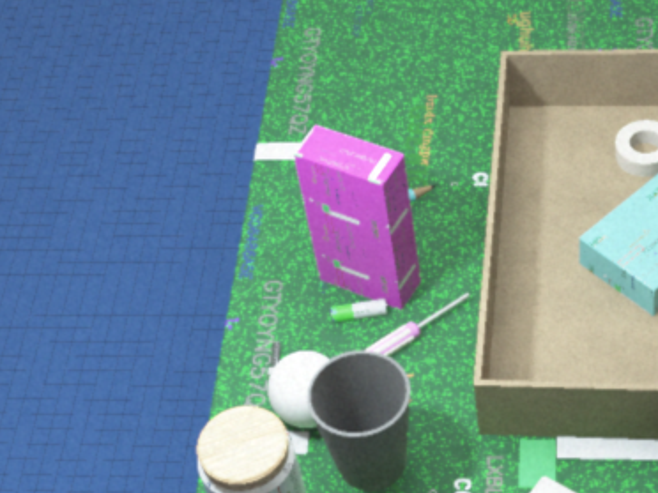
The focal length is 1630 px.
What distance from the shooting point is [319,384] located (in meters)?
1.353

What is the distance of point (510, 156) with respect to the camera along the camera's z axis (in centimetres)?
161.4

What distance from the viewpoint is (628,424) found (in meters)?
1.374

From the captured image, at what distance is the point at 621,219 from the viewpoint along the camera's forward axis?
4.900 feet

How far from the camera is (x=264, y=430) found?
127.6 centimetres
